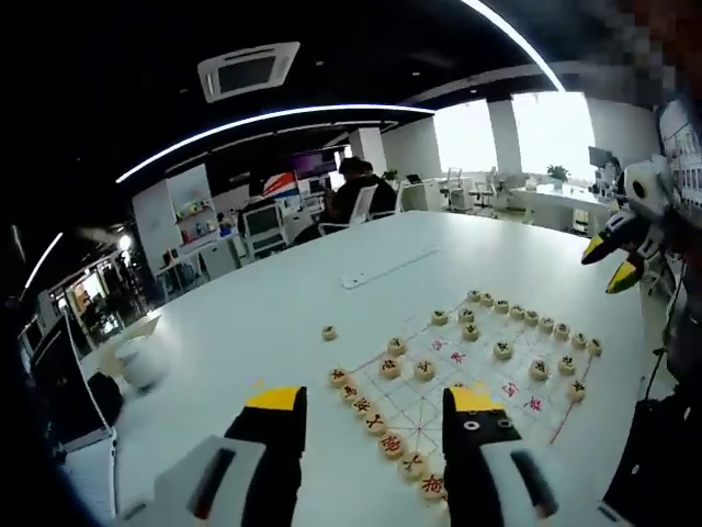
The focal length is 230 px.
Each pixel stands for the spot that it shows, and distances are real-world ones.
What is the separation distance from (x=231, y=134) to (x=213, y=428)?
4984 millimetres

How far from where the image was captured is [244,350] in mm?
379

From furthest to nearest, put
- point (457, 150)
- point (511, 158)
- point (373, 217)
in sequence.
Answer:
point (457, 150)
point (511, 158)
point (373, 217)

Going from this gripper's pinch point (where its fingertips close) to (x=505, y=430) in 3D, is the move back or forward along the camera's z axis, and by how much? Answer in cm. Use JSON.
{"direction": "back", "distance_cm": 6.1}

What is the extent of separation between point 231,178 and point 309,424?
6.237m

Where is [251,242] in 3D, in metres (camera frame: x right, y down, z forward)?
(-1.349, -0.474, 2.418)

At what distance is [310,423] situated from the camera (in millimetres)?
230

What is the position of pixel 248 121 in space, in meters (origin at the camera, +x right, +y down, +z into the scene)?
(-1.946, -2.632, 2.700)

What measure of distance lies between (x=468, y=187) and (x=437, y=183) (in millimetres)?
755

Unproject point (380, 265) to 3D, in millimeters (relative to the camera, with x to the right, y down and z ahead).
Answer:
(33, -48, 620)

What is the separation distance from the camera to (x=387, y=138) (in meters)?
5.553

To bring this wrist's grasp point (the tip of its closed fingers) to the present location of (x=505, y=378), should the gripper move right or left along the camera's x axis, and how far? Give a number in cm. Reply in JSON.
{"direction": "right", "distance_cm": 16.9}

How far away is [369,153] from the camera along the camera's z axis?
17.430 ft

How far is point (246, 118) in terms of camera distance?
261.3cm

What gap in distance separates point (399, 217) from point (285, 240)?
187.7 centimetres

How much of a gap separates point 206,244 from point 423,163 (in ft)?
16.457

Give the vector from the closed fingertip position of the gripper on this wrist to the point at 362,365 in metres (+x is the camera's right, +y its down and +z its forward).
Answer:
(-0.005, 0.064, 0.183)

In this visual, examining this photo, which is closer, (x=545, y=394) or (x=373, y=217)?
(x=545, y=394)

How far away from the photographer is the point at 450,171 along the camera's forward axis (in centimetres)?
393.3

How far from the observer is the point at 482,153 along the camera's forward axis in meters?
3.766

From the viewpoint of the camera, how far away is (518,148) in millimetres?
3114

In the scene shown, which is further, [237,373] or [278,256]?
[278,256]

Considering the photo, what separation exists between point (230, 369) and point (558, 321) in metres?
0.561

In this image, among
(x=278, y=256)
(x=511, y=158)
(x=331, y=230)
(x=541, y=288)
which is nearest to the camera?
(x=541, y=288)

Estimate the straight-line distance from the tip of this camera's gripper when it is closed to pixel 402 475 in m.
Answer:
0.137

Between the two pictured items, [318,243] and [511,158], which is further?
[511,158]

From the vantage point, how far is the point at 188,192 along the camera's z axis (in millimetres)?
2742
